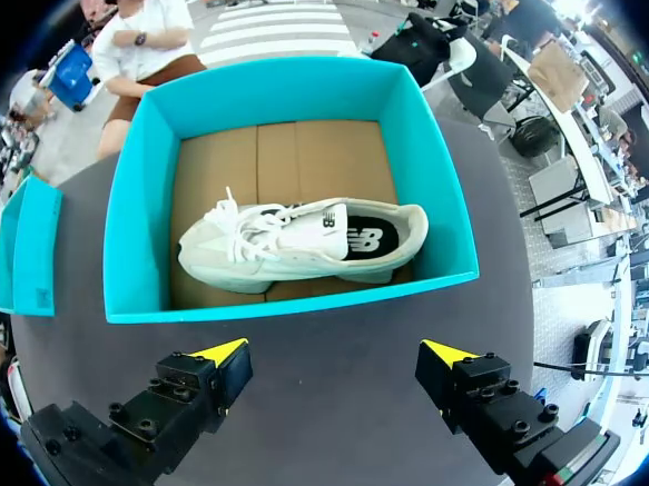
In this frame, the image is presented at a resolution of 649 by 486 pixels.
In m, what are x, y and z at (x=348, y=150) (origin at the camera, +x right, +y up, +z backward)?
(0.038, 0.149, -0.355)

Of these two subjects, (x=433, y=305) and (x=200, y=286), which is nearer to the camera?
(x=200, y=286)

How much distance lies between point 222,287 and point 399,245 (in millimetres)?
221

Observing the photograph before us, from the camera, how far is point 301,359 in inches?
11.30

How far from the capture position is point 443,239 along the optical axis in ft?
0.80

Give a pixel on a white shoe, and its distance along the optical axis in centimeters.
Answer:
[297,247], 21.3 centimeters

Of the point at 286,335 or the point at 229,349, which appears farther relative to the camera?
the point at 286,335

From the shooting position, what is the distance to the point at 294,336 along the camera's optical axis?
0.29m

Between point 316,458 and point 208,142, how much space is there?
0.54 meters

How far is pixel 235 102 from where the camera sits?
28.8 centimetres

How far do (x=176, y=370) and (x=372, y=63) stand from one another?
1.191 ft

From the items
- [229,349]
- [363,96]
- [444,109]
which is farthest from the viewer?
[444,109]

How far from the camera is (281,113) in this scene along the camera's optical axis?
1.096 ft

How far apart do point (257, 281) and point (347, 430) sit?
0.856ft

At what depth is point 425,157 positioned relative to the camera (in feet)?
0.84

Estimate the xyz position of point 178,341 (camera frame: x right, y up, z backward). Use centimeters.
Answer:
(-21.6, -14.0, -27.3)

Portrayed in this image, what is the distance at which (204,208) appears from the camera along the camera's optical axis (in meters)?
0.31

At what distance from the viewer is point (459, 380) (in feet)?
0.20
